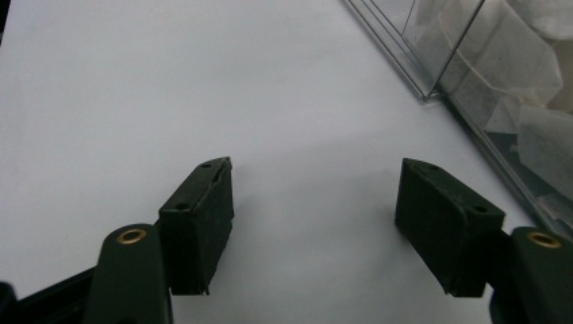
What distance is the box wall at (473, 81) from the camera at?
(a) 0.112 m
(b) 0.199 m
a
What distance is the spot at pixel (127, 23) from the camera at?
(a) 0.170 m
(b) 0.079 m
a
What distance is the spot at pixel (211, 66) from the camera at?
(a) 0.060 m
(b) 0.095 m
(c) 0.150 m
c
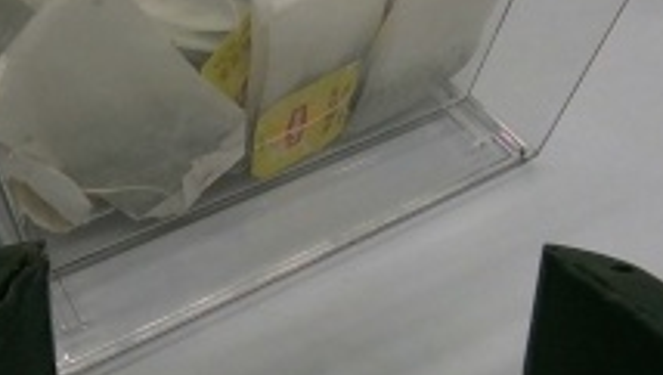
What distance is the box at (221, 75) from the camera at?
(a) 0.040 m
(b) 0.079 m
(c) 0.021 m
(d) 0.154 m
d
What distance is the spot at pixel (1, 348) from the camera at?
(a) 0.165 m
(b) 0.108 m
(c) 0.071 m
c
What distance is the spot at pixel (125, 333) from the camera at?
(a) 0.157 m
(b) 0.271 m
a
